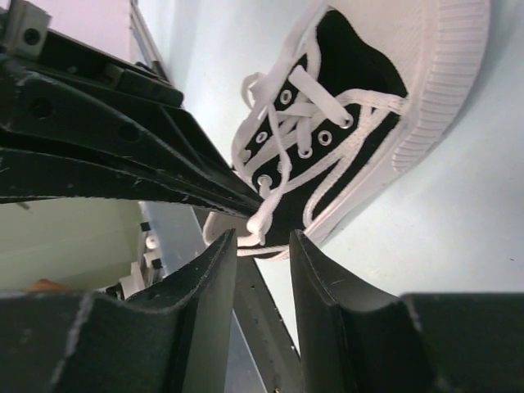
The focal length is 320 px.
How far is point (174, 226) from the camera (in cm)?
69.0
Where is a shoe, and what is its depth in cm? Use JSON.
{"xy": [370, 79], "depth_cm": 16.3}
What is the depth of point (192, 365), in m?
0.064
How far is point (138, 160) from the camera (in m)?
0.143
